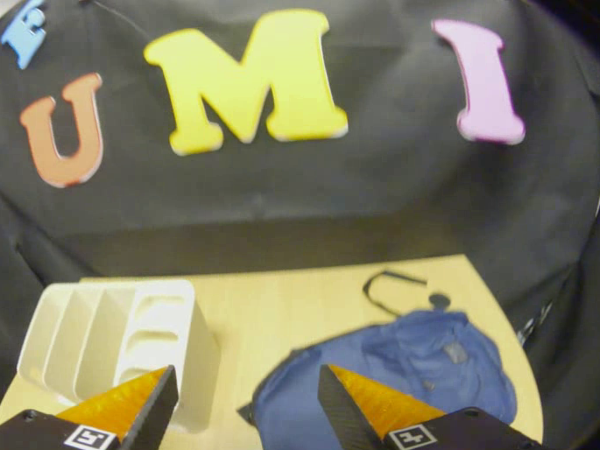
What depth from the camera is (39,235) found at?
2.036ft

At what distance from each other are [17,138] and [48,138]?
0.135m

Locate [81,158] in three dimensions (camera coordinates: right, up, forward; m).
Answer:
(-0.520, 0.220, 0.551)

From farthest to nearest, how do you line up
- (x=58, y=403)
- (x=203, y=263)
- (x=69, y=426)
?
1. (x=203, y=263)
2. (x=58, y=403)
3. (x=69, y=426)

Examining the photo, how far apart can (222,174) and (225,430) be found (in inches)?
21.70

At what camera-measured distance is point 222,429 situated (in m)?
0.340

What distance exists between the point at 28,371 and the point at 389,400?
0.574 meters

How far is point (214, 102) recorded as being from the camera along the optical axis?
51.4 cm

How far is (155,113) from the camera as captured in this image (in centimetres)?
52.5

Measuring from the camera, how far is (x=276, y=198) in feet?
1.954

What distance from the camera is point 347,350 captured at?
44.3 centimetres

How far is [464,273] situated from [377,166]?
1.235ft

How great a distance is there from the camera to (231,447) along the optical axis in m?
0.308

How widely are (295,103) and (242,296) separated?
49.6 cm

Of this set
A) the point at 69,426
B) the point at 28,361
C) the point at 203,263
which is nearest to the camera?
the point at 69,426

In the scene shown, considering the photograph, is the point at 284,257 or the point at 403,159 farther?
the point at 284,257

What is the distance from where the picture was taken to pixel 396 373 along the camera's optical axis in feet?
1.278

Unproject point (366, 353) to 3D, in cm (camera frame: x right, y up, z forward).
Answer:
(12.2, -23.4, 43.2)

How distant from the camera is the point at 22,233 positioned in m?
0.602

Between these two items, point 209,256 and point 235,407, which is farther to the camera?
point 209,256

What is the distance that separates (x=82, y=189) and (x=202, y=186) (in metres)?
0.339

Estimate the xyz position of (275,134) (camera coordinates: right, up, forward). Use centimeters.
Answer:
(-3.9, 20.1, 53.7)

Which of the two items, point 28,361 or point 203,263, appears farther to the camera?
point 203,263
